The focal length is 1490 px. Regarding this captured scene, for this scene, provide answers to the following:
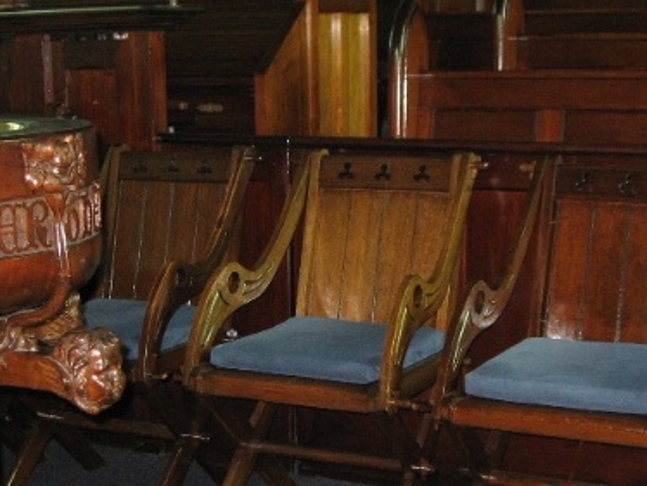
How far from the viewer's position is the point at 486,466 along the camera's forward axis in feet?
11.5

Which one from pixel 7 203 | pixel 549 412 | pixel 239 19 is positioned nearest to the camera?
pixel 7 203

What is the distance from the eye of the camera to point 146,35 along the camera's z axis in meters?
4.42

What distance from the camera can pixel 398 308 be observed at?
3.37 m

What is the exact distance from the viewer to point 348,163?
395cm

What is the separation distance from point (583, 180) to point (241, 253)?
1.09 meters

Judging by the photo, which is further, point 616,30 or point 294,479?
point 616,30

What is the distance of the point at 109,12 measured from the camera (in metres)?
4.41

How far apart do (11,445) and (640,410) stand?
2.02m

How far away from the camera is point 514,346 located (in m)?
3.58

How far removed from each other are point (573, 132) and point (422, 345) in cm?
170

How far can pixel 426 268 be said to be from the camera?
380cm

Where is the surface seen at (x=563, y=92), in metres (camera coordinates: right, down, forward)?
(0.79, -0.50, 4.96)

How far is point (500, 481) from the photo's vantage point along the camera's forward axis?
3.47 m

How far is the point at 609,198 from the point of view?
3.71m

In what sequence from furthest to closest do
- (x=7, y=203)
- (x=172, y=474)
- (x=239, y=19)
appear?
(x=239, y=19) > (x=172, y=474) > (x=7, y=203)

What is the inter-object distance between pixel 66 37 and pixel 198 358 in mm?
1375

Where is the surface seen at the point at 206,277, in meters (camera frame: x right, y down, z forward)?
(-0.30, 0.09, 3.85)

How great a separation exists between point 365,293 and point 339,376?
0.49 metres

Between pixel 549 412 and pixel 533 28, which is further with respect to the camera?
pixel 533 28

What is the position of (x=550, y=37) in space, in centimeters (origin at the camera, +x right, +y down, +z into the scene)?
(97, -88, 643)

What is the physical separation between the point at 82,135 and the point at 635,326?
1931 millimetres

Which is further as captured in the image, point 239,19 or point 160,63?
point 239,19
